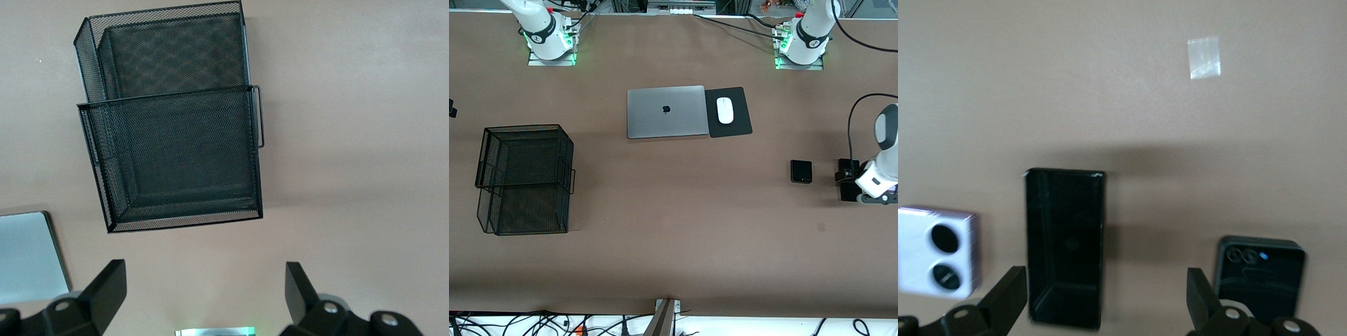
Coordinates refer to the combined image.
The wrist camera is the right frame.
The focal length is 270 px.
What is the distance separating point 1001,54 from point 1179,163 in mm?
179

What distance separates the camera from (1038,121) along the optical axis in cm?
24.0

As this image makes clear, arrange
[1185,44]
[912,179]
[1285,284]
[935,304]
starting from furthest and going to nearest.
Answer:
[935,304] → [912,179] → [1285,284] → [1185,44]

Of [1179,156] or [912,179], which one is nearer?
[1179,156]

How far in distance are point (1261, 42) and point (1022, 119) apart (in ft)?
0.680

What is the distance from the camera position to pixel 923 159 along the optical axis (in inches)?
10.14

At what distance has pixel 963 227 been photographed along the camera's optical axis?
0.256 meters

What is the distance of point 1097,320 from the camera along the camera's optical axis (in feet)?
0.849

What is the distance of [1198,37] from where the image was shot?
21.4cm

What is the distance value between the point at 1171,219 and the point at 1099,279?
86 millimetres

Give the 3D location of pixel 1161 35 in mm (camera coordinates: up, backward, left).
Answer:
(108, -217, -29)

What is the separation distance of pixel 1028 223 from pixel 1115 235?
0.263 feet

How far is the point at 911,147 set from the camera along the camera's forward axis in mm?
256

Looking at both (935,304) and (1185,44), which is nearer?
(1185,44)

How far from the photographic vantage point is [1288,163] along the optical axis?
22.9cm

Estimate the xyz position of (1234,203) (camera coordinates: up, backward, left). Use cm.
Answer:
(-2.9, -24.0, -9.7)

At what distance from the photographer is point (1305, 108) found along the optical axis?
0.218 meters
